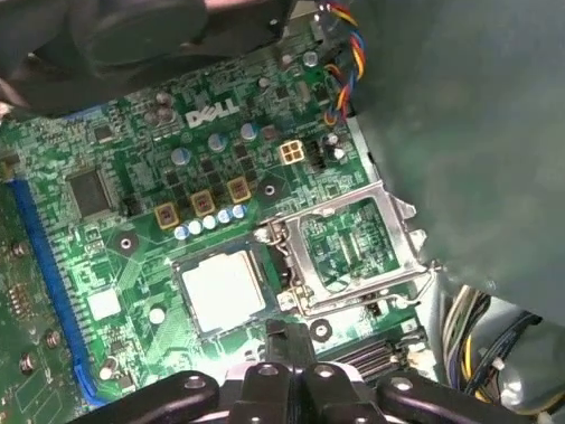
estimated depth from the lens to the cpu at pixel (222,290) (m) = 0.213
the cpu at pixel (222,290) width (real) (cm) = 3.4
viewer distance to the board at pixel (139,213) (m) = 0.217
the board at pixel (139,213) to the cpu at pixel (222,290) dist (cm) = 5.5
